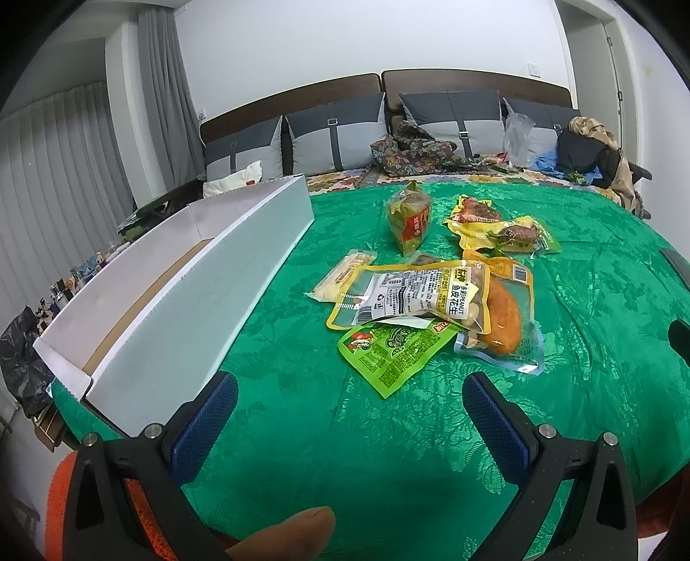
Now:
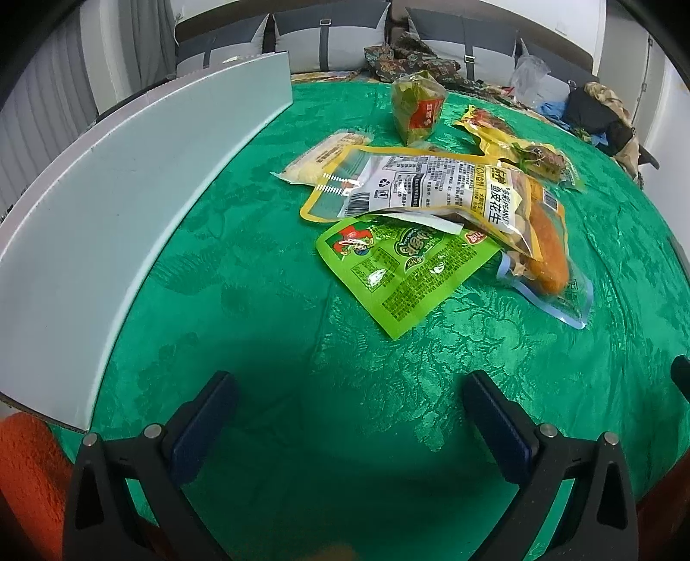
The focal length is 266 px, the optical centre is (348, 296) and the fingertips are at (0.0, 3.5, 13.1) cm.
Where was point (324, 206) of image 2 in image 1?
[342, 318]
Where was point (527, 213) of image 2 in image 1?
[483, 299]
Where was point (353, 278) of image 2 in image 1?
[360, 364]
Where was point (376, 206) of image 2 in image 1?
[376, 315]
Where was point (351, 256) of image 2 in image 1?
[359, 351]
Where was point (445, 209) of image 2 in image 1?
[420, 311]
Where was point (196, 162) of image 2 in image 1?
[248, 284]
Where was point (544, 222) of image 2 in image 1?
[501, 299]
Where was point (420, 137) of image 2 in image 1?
[413, 246]
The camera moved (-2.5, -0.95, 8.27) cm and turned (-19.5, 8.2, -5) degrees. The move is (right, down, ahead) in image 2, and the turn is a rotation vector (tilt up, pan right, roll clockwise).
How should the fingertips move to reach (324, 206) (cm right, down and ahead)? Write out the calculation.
Match in image 1: (342, 318)
Lens distortion: small
Corrected for the turn = (342, 318) rotated by (19.5, -8.2, 5) degrees = (305, 223)
Disparity in x = 305 - 324 = -19 px
Pixels from centre = 305 - 348 = -43 px
Depth = (focal length * move right - pixels from centre * move ahead) / disparity = (266 * (-2.5) - (-43) * 8.27) / (-19) = (-665 - (-355.61)) / (-19) = -309.39 / (-19) = 16.3 cm
Right of the camera: about -1.5 cm
Down from the camera: about -5.8 cm
From the fingertips = (right, down, depth) - fingertips = (-1.5, -5.8, 16.3) - (0.0, 3.5, 13.1) = (-1.5, -9.3, 3.2) cm
Would closing now pinch that exact spot? no
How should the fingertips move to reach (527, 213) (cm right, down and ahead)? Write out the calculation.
Match in image 1: (483, 299)
Lens distortion: too large to triangulate
Depth: about 14.0 cm
Right of the camera: about 11.9 cm
Down from the camera: about -5.5 cm
From the fingertips = (right, down, depth) - fingertips = (11.9, -5.5, 14.0) - (0.0, 3.5, 13.1) = (11.9, -9.0, 0.9) cm
Would closing now pinch that exact spot? no
